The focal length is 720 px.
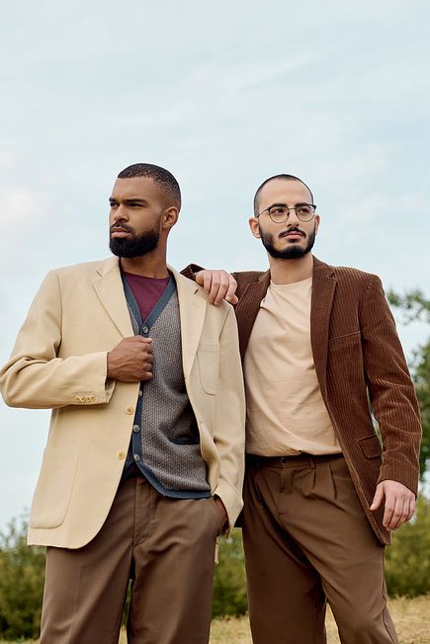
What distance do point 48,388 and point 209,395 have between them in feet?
2.47

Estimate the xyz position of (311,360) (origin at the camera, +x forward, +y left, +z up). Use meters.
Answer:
(3.74, -0.50, -0.20)

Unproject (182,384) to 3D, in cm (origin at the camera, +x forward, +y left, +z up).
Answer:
(331, 15, -29)

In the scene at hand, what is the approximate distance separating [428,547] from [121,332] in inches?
263

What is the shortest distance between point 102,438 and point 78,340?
46 centimetres

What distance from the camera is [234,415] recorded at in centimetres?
345

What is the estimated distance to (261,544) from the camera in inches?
146

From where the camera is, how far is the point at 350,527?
11.5 ft

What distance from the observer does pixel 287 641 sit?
11.9ft

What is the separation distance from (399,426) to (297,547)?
0.82 meters

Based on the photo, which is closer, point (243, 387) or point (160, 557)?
point (160, 557)

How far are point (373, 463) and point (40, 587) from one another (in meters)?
5.19

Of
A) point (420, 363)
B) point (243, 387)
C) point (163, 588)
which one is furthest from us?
point (420, 363)

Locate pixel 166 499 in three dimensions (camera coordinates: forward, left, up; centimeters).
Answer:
(306, 20, -75)

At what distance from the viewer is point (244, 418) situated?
3497mm

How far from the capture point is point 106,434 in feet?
9.96

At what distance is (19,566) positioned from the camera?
26.3 ft

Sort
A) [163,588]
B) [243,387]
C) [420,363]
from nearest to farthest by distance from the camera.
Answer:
[163,588]
[243,387]
[420,363]

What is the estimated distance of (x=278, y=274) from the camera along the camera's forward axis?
13.3ft

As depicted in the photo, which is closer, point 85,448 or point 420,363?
point 85,448

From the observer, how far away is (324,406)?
3.68m

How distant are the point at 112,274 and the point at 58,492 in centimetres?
102

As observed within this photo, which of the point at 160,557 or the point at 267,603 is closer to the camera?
the point at 160,557
